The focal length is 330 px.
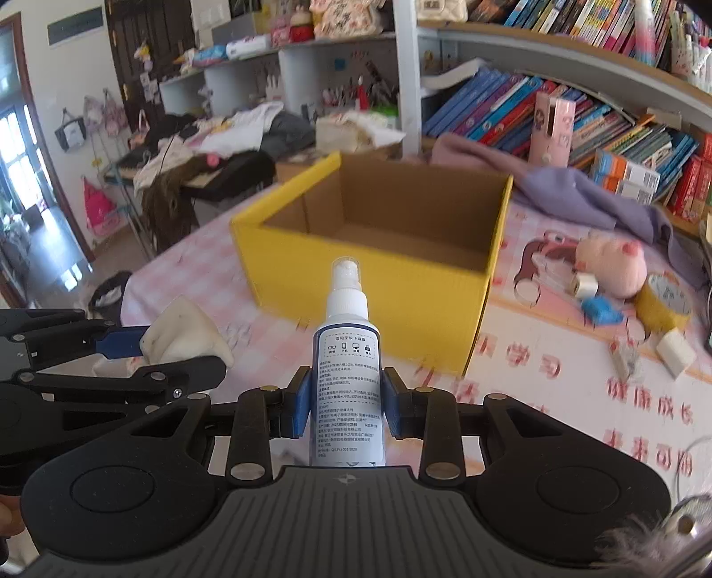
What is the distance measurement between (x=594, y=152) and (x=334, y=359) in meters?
0.700

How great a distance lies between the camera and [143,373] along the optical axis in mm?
118

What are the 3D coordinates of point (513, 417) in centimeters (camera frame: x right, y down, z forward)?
(4.6, 3.3, 7.7)

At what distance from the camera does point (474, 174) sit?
13.92 inches

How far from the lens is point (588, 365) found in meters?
0.270

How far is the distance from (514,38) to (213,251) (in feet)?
2.352

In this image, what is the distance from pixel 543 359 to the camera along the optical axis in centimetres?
28.6

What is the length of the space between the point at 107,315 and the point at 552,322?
1.473 metres

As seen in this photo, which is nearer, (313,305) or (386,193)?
(313,305)

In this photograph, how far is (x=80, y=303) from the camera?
1.639m

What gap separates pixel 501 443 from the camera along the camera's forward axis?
0.065 m

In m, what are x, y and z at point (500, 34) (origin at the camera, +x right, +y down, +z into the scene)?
(0.302, -0.505, 0.437)

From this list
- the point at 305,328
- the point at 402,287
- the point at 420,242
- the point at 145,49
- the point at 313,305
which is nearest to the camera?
the point at 402,287

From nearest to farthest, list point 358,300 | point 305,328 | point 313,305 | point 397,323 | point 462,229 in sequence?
1. point 358,300
2. point 397,323
3. point 313,305
4. point 305,328
5. point 462,229

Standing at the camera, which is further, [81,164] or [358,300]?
[81,164]

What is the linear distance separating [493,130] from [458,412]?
2.376ft

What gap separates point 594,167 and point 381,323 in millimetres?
573

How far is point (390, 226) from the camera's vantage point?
465 millimetres

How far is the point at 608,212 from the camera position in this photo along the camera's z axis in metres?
0.442

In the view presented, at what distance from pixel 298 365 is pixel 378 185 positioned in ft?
0.867

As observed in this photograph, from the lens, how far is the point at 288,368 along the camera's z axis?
0.312 metres

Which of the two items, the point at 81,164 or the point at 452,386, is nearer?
the point at 452,386

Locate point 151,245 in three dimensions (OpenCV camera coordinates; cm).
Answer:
(-73.3, -19.2, 110.3)
